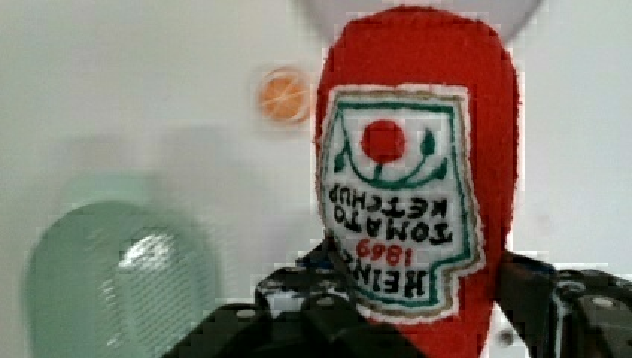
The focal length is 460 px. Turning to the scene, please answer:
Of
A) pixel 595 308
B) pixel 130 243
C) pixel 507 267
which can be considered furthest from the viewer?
pixel 130 243

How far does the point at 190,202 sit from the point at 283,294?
1.105 ft

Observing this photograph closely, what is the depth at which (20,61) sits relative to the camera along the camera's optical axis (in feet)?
1.473

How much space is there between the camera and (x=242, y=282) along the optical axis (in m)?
0.422

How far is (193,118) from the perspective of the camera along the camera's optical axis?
43.5 centimetres

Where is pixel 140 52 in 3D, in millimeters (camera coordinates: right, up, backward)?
(-172, 115, -439)

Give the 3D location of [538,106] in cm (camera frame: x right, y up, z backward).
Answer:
(20.3, 6.3, -43.4)

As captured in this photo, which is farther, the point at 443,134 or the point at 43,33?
the point at 43,33

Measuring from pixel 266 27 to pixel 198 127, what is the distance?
0.113m

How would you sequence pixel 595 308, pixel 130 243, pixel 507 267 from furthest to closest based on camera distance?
pixel 130 243, pixel 507 267, pixel 595 308

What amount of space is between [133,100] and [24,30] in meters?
0.132

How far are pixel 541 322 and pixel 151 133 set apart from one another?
388mm

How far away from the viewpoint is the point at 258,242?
1.406ft

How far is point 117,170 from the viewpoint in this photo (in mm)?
431

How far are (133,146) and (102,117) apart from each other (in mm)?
43

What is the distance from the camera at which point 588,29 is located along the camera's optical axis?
0.434 m

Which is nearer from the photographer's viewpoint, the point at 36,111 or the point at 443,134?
the point at 443,134

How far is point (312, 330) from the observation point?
0.102m

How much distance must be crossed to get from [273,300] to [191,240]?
33.3 cm

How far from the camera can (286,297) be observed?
0.111 m

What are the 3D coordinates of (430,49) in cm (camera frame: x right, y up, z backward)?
(2.7, 3.1, -11.7)

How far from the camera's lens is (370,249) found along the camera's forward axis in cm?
13.0
